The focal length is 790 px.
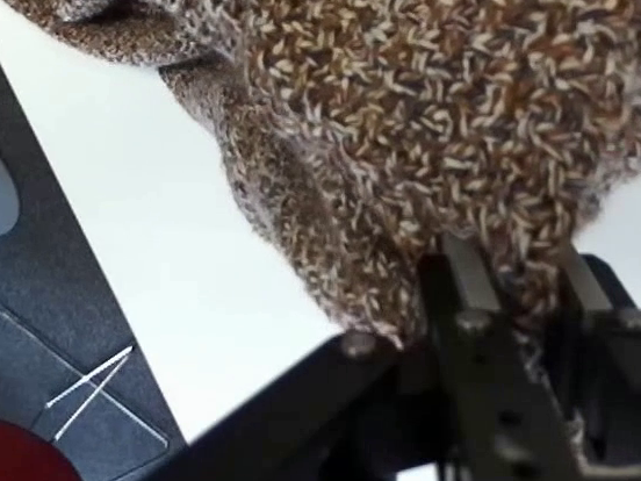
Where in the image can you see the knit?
[458, 2]

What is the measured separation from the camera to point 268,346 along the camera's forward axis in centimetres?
74.0

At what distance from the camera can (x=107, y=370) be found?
7.906 ft

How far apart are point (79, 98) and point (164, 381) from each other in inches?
14.64

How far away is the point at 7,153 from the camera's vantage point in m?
1.913

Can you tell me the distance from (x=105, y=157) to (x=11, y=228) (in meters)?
1.598

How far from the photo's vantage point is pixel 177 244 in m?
0.689

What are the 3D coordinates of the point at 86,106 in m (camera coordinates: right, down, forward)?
(-0.178, -0.103, 0.609)

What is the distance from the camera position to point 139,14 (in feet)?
1.623

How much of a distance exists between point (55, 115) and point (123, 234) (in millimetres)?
125

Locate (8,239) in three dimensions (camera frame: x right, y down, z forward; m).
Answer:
(-0.823, -0.005, 2.148)

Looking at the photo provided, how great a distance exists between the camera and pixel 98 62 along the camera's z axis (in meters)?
0.572

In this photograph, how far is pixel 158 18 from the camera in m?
0.489

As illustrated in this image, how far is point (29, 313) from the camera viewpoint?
2358 mm
